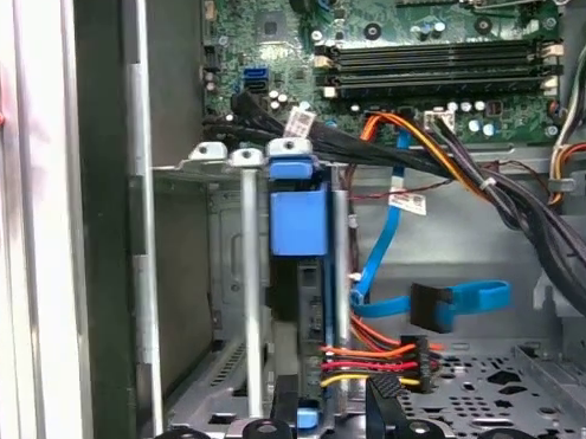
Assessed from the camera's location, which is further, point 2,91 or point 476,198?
point 2,91

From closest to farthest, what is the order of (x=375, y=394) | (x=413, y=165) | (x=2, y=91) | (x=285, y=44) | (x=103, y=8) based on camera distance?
(x=375, y=394), (x=103, y=8), (x=413, y=165), (x=285, y=44), (x=2, y=91)

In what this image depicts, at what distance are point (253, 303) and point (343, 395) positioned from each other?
58 mm

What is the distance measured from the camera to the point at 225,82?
1.101ft

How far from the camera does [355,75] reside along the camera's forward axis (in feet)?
1.054

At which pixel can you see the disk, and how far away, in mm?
(298, 223), 193 mm

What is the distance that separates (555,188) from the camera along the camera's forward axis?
0.956ft

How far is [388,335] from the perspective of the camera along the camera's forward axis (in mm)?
351

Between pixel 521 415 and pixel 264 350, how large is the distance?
14.4 centimetres

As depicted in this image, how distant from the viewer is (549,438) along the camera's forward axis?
219 mm

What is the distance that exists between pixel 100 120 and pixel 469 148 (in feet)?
0.798

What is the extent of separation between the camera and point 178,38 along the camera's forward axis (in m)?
0.275

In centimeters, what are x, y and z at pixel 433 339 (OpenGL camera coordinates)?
(10.5, -8.9, -34.7)

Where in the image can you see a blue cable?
(448, 302)

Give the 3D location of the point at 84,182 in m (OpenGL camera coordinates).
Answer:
(-0.082, 0.014, -0.185)

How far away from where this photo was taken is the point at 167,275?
0.851 feet

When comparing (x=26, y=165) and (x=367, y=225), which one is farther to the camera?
(x=26, y=165)

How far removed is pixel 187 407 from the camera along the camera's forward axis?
0.732 ft

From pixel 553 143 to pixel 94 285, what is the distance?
0.301m
